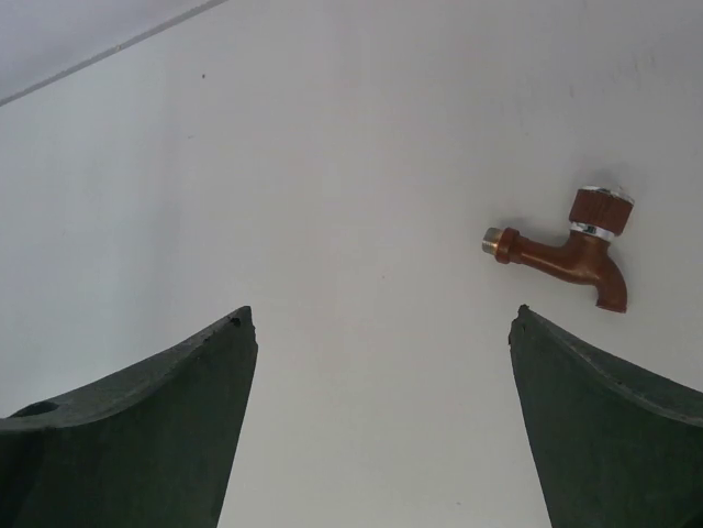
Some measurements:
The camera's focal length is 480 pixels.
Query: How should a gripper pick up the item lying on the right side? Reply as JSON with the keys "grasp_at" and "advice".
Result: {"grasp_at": "the narrow pipe section between the knob and the threaded end", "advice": "Close the fingers across the pipe, grip firmly but gently, and avoid twisting the knob."}
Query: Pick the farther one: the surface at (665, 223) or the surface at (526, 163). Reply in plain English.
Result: the surface at (526, 163)
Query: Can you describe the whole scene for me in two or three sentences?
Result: A single reddish-brown tap with a ridged knob and a metallic end lies on a plain, pale surface. Two dark gripper fingers reach in from the bottom corners. The rest of the surface is mostly bare, with a few small specks and faint marks, and a grey line crosses the top left corner.
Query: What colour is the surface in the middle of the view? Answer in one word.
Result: White
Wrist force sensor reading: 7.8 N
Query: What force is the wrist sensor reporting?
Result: 7.8 N
